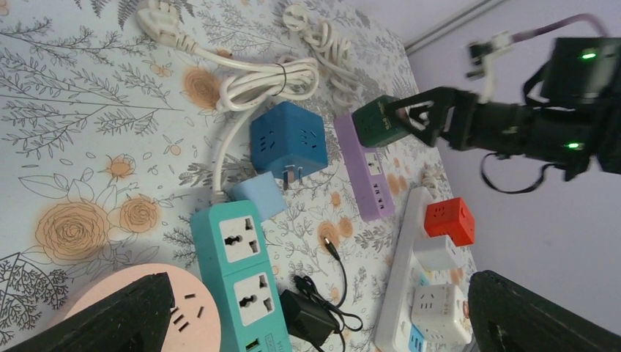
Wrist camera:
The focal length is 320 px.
A graduated filter darkens the photo progressively toward its top edge. Which of the pink strip at pixel (205, 334) or the purple strip at pixel (366, 176) gets darkened more? Answer in JSON. -> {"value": "the purple strip"}
Is it true that the pink strip at pixel (205, 334) is anywhere but the right half of the image? Answer in JSON. -> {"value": "yes"}
Suppose the picture is reflected across a vertical line. Would the purple strip at pixel (366, 176) then sit to the right or left of the pink strip at pixel (205, 334)? Answer in JSON. -> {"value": "left"}
A time-of-flight sensor at the camera times light round trips. Which gives the longer round trip: the purple strip at pixel (366, 176) or the teal strip at pixel (245, 268)? Answer in JSON. -> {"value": "the purple strip"}
Which edge should a side-to-side scan start from, right or left, if the purple strip at pixel (366, 176) is meant to come after the teal strip at pixel (245, 268)? Answer in JSON. -> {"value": "left"}
Reading the photo row by row from the bottom, which of the pink strip at pixel (205, 334) or the purple strip at pixel (366, 176) would you reach first? Answer in JSON. -> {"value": "the pink strip"}
